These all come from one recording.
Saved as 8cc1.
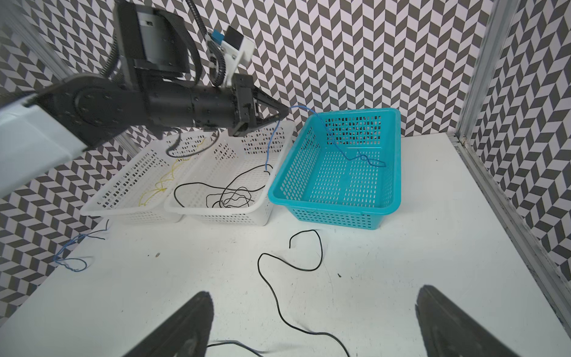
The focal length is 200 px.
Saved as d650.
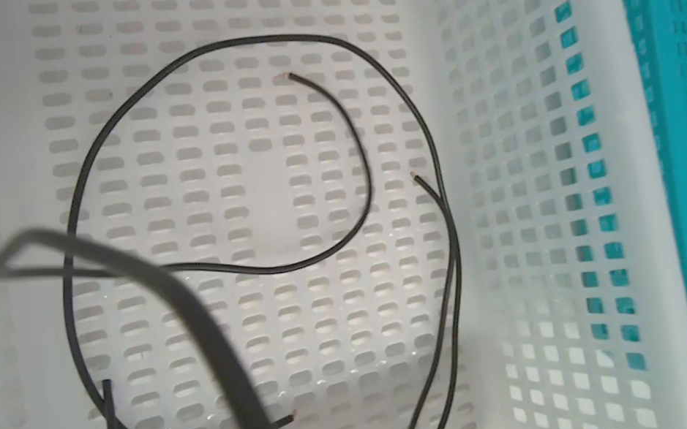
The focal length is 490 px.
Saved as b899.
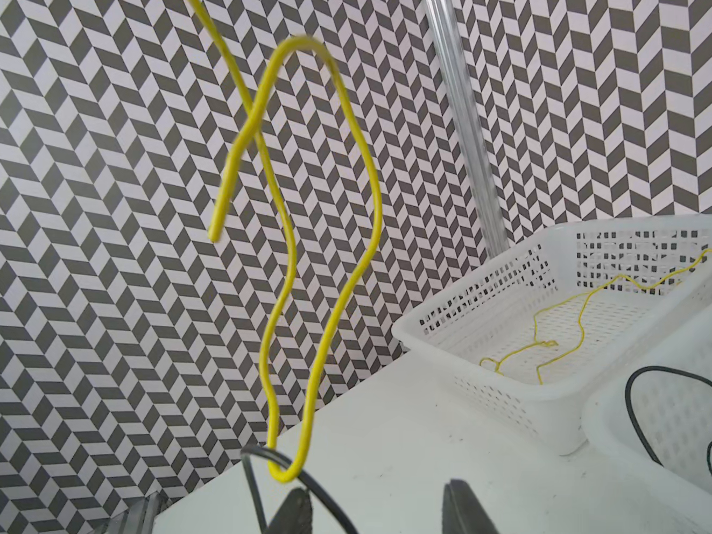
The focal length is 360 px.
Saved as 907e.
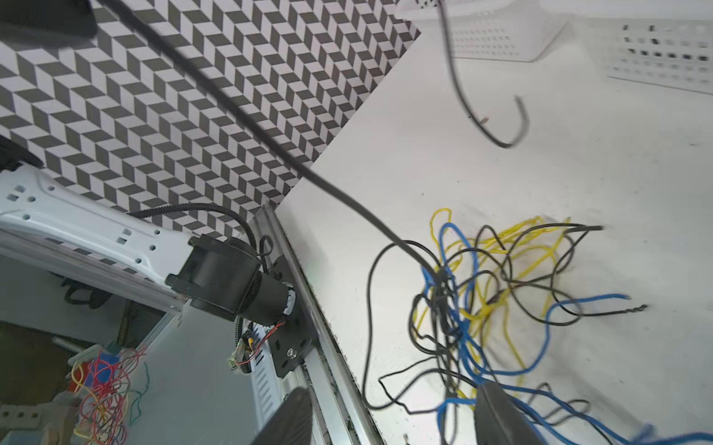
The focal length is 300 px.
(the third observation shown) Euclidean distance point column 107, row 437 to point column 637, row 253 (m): 0.79
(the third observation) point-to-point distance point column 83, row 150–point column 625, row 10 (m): 0.69
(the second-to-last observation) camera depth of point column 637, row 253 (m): 0.49
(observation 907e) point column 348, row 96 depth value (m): 0.70
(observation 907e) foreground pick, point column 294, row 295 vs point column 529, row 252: point column 529, row 252
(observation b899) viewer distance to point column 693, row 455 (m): 0.26
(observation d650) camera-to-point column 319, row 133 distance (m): 0.25
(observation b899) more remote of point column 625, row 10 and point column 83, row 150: point column 83, row 150
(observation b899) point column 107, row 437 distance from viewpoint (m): 0.52
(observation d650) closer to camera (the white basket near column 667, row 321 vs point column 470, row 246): white basket near column 667, row 321
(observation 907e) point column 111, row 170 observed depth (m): 0.59
